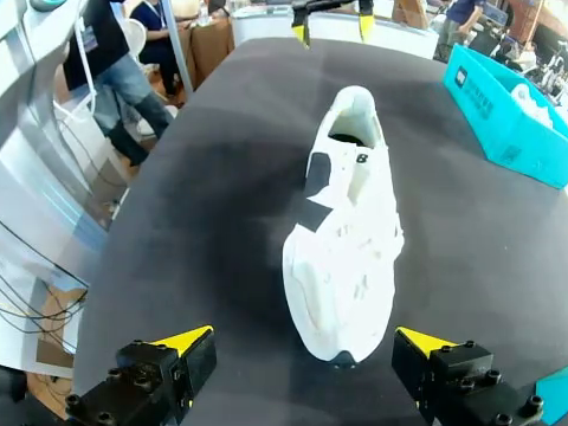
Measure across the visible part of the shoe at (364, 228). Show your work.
Real size ≈ 10.0 cm
Opposite edges: (298, 217), (401, 235)
Size in pixels = sqrt((401 - 298)^2 + (235 - 217)^2) = 105 px
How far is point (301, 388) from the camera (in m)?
0.216
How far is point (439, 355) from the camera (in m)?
0.068
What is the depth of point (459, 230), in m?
0.305
